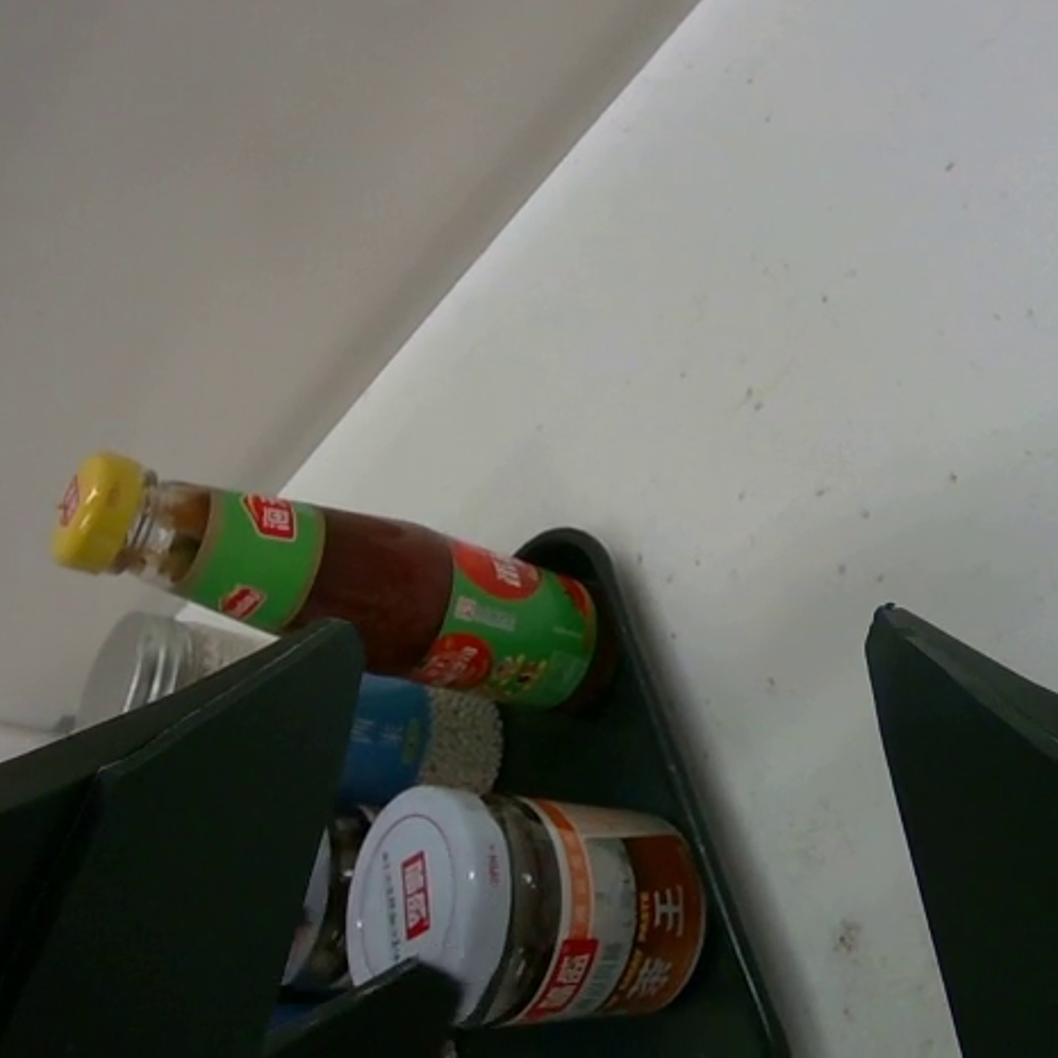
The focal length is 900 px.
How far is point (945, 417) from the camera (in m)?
0.282
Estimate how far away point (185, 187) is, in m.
0.508
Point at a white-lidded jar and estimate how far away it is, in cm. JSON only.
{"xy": [558, 911], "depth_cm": 23.6}
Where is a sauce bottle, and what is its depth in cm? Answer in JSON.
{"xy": [365, 585], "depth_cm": 27.6}
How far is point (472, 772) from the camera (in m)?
0.367
